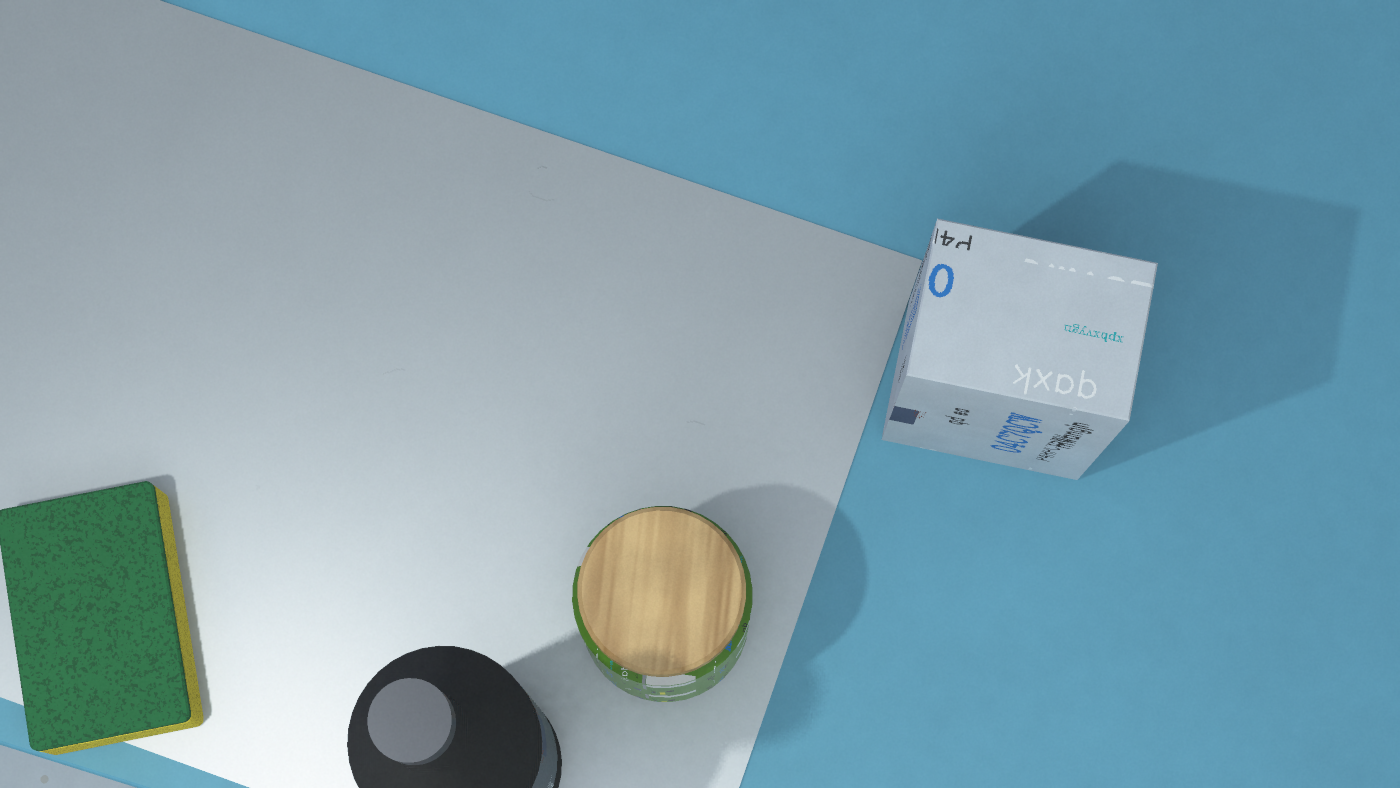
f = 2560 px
The 3D distance between the jar seen at (663, 603) and the box seen at (1019, 350) comes to 19 centimetres.
The estimated depth of the surface at (141, 443) from the camera is 124 centimetres.
In camera coordinates, the jar seen at (663, 603) has a depth of 110 centimetres.
Of the sponge seen at (99, 618) and the bottle seen at (450, 727), the shallower in depth is the bottle.
